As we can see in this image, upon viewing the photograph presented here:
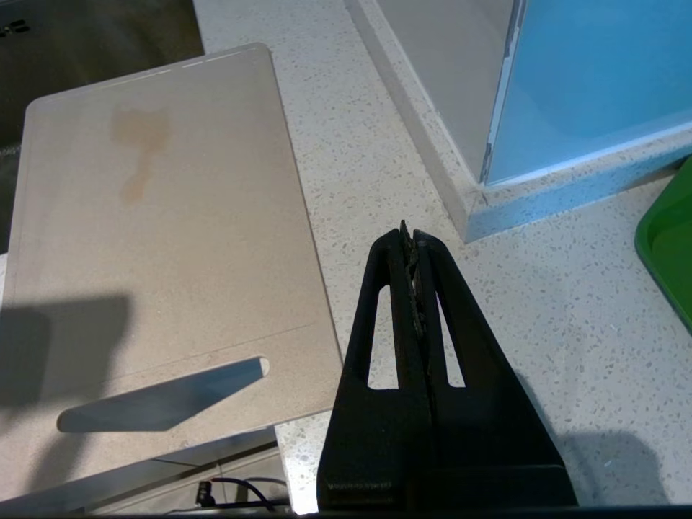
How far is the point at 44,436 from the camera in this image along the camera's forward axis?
1.088 feet

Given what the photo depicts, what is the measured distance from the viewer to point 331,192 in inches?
15.48

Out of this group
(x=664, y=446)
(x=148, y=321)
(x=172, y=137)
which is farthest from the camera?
(x=172, y=137)

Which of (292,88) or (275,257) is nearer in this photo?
(275,257)

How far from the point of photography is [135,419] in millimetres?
330

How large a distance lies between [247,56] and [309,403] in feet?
1.162

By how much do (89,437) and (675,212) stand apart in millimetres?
445

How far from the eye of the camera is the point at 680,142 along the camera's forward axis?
1.045 ft

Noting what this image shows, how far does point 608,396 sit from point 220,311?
27.6cm

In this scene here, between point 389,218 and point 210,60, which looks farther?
point 210,60

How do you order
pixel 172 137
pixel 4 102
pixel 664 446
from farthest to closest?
pixel 4 102
pixel 172 137
pixel 664 446

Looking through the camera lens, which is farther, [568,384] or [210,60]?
[210,60]

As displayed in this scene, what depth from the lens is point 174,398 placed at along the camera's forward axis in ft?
1.090

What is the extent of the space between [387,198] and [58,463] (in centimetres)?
30.4

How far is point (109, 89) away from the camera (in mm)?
483

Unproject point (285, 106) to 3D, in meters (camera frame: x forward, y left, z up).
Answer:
(0.446, 0.059, 0.146)

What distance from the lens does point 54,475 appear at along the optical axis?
318 millimetres

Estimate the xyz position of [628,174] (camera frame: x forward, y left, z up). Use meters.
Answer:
(0.331, -0.207, 0.062)

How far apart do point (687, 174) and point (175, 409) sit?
15.84 inches

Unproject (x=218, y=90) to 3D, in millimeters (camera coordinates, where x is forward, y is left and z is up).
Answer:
(463, 126, 167)

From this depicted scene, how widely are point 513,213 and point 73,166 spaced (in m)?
0.395

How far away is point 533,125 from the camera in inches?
10.85

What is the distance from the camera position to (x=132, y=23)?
0.667 m
